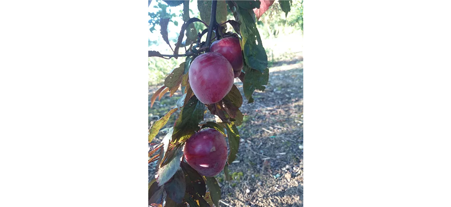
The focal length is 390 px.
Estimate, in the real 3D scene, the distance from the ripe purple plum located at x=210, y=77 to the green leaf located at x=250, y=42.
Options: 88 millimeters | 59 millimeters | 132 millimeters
59 millimeters

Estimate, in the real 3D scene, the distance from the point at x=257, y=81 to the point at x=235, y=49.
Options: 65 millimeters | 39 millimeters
39 millimeters

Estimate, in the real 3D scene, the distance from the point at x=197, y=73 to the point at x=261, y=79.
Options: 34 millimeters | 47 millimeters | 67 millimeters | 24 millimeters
67 millimeters

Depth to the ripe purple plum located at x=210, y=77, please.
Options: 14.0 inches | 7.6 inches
14.0 inches

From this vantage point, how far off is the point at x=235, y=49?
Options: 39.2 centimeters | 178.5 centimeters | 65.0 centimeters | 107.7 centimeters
39.2 centimeters

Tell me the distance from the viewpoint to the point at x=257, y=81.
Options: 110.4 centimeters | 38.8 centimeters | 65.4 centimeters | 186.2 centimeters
38.8 centimeters

